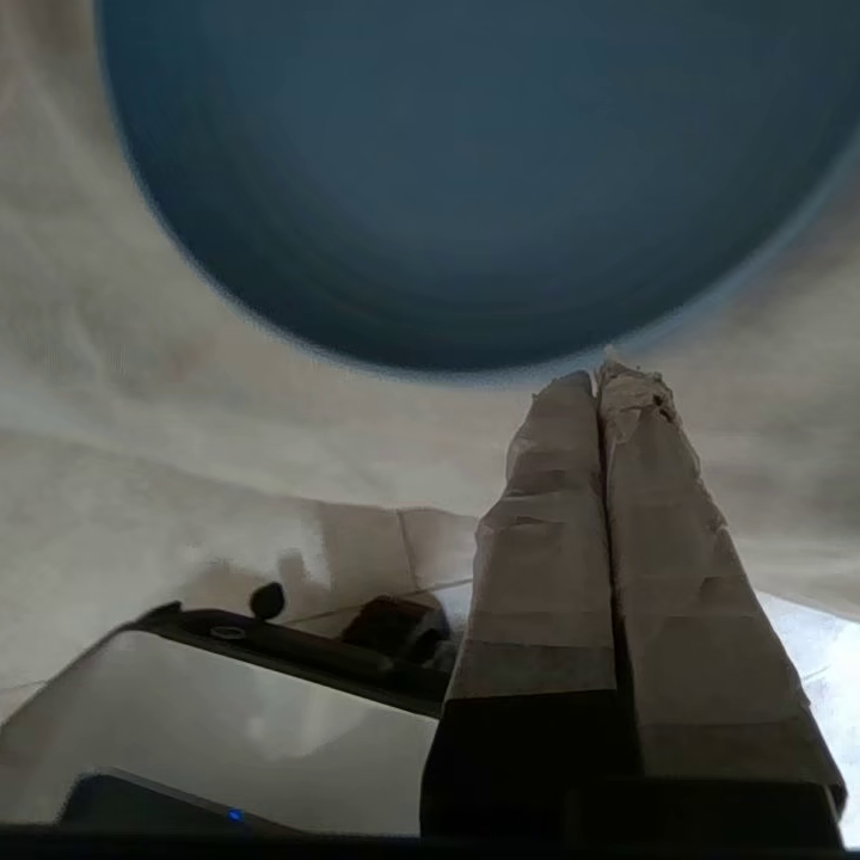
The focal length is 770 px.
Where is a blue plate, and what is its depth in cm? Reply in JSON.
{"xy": [468, 180], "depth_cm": 20.1}
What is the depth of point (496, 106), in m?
0.198
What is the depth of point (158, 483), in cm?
78.4
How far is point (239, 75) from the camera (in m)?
0.211
